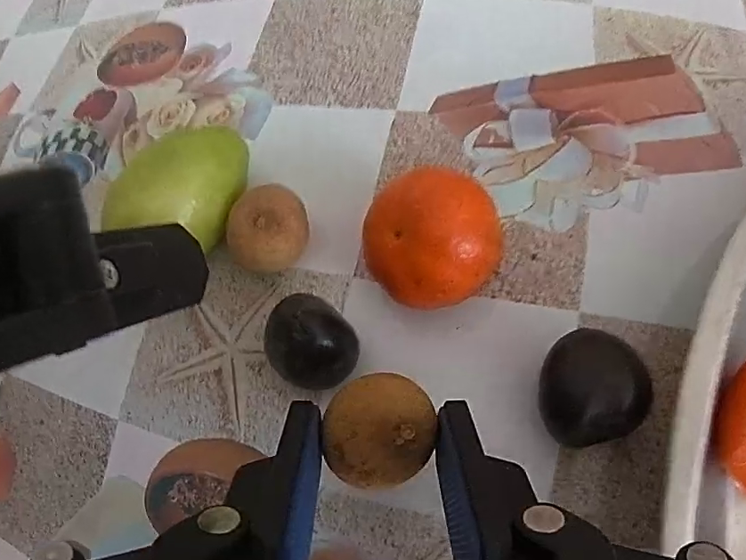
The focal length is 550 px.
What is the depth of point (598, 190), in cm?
15.4
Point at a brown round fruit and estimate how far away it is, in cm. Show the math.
Pixel: (382, 422)
Opposite edges: (380, 373), (380, 488)
Apparent size = 488 - 373 = 115 px
True size ≈ 2.7 cm
Depth = focal length · true size / apparent size = 550 · 2.7 / 115 = 12.9 cm
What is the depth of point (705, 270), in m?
0.138
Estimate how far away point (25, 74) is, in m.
0.251
